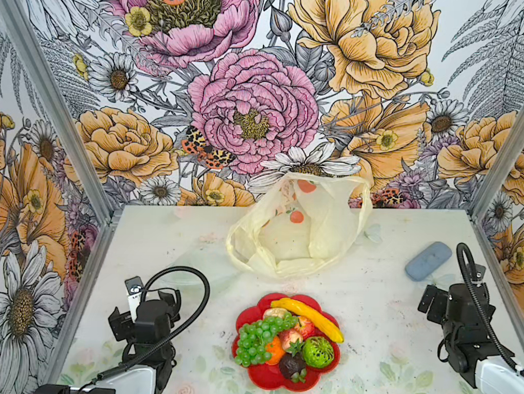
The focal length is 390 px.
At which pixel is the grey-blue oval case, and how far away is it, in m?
(424, 264), 1.068 m
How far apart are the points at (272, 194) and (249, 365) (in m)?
0.44
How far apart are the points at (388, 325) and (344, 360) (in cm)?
15.2
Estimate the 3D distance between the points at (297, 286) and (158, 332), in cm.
45.4
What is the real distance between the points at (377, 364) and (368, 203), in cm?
40.2
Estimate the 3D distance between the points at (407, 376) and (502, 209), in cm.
60.7
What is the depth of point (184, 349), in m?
0.94
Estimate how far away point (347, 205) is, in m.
1.10
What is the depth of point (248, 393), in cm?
87.8
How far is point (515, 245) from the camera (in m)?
1.09
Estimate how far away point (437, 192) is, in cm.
123.7
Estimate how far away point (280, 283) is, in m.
1.06
